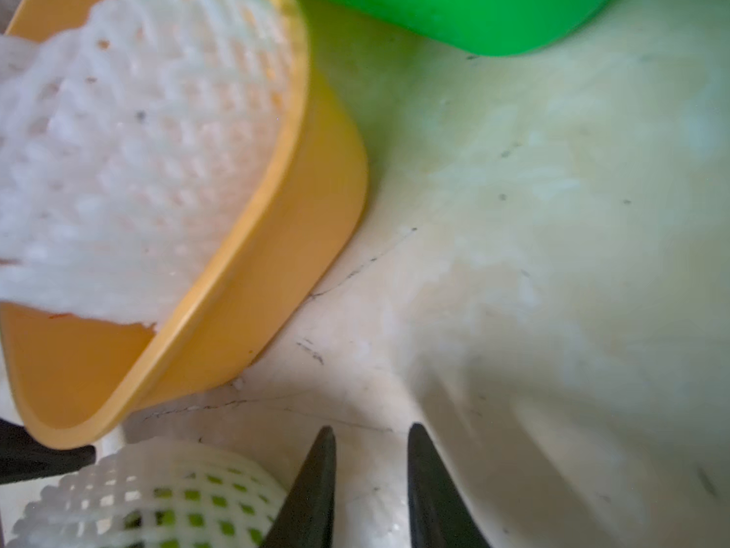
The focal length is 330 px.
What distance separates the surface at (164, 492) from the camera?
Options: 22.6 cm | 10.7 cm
10.7 cm
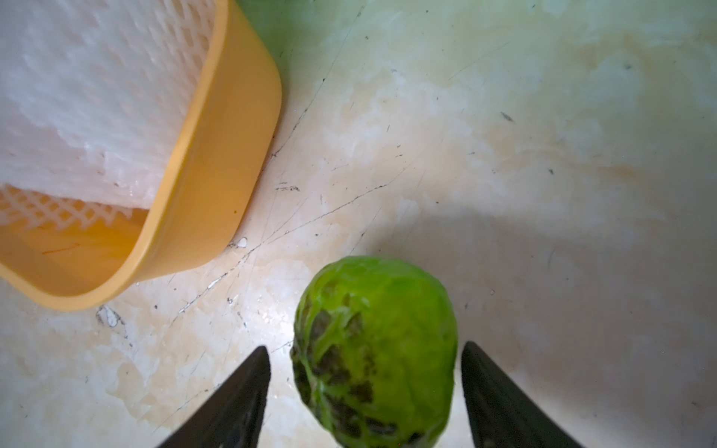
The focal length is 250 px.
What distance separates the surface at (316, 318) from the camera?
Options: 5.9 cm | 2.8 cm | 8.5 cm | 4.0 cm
8.5 cm
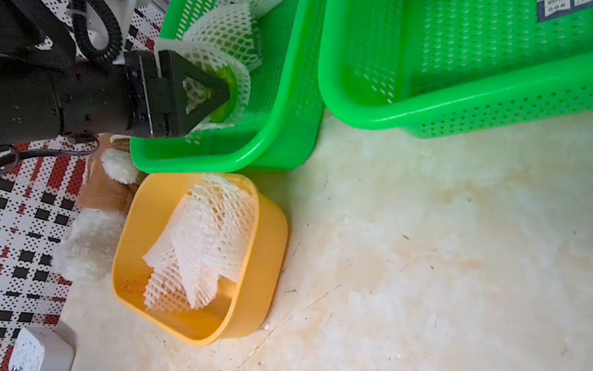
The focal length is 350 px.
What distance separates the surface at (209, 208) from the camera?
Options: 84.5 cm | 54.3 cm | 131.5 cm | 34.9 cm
34.9 cm
